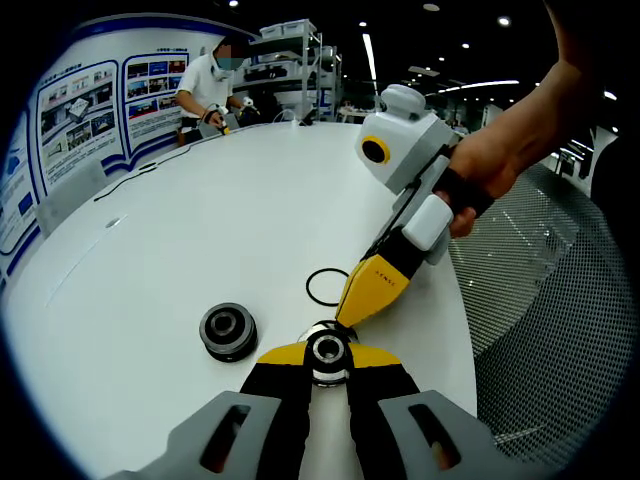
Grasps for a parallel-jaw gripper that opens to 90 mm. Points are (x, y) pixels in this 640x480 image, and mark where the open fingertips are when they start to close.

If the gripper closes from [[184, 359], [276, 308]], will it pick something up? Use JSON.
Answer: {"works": true}

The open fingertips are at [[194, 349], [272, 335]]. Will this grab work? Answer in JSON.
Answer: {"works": true}

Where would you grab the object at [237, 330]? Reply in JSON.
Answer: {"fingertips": [[195, 356], [264, 312]]}

